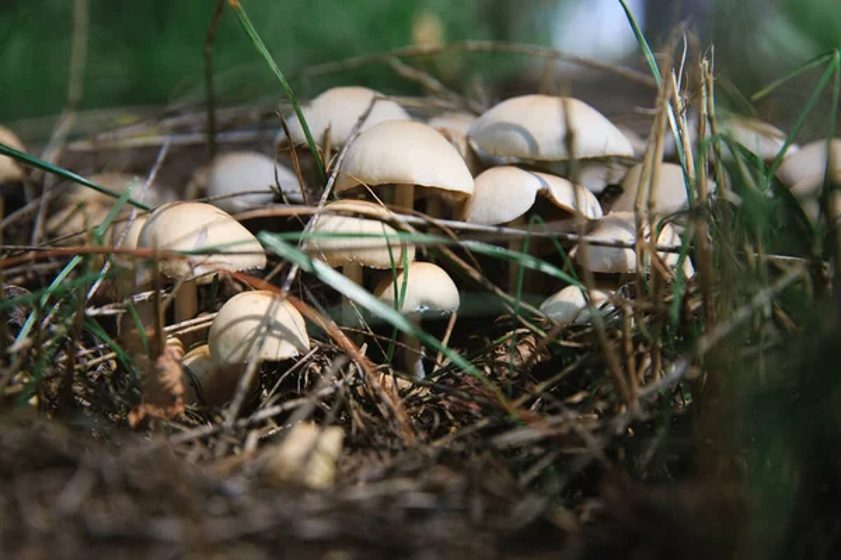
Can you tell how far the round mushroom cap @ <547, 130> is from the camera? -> 0.248 m
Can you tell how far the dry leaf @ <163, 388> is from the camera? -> 0.205 m
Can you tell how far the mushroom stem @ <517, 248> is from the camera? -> 0.271 m
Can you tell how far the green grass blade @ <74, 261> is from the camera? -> 0.227 m
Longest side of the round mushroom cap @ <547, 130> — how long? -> 0.040 m
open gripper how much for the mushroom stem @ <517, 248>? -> 0.003 m
